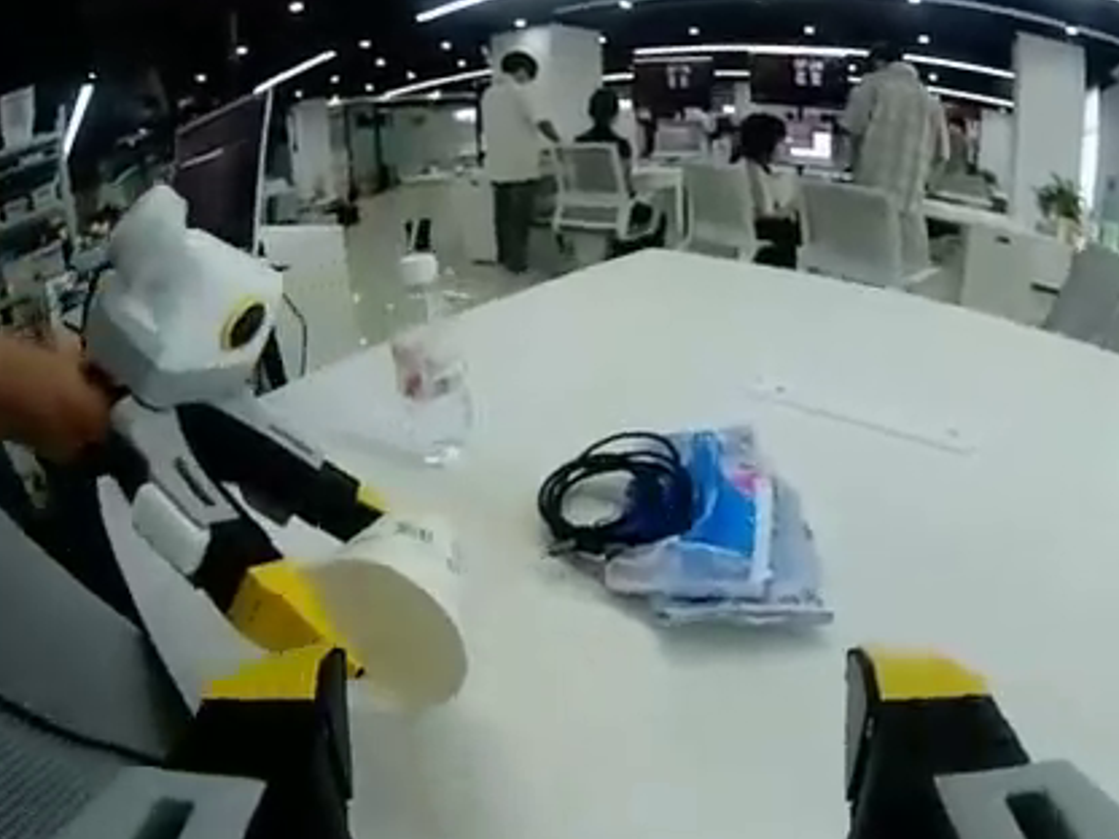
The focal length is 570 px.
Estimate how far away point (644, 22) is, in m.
5.154
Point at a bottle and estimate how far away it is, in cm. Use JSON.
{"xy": [426, 356], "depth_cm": 43.8}
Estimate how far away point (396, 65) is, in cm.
521.2
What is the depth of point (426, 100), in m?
5.263
